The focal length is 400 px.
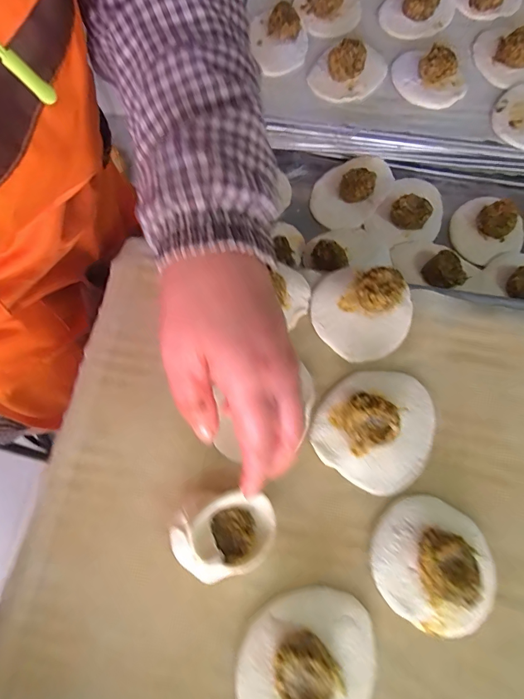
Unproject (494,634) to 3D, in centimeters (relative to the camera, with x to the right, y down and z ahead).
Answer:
(16.7, 20.5, 28.7)

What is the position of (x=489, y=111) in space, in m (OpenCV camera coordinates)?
(0.267, -0.279, 0.469)

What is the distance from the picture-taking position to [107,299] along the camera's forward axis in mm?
373

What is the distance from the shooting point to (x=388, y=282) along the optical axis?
1.128ft

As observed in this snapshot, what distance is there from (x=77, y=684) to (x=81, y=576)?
0.215 feet

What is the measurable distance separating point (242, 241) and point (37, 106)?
141mm

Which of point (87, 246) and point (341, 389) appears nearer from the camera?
point (341, 389)

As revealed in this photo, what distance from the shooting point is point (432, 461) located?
325mm

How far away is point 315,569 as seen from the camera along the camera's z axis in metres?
0.295

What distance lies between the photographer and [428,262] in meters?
0.452

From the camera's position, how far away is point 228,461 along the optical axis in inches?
12.69

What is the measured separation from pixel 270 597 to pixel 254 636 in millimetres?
26

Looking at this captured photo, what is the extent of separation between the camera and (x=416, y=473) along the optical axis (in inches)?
12.60

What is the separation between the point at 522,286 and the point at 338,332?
0.759 feet

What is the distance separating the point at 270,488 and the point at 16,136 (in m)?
0.280

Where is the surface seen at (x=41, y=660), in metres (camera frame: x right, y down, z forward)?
(-0.153, 0.216, 0.277)

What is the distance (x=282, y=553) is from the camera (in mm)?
299

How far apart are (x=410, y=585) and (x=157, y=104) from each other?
0.353m

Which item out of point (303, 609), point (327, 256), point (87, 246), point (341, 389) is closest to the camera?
point (303, 609)

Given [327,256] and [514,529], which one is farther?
[327,256]

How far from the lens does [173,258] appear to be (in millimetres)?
193

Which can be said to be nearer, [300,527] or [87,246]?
[300,527]

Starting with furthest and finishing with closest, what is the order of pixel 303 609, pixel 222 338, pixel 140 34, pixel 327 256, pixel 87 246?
pixel 87 246 > pixel 327 256 > pixel 303 609 > pixel 140 34 > pixel 222 338
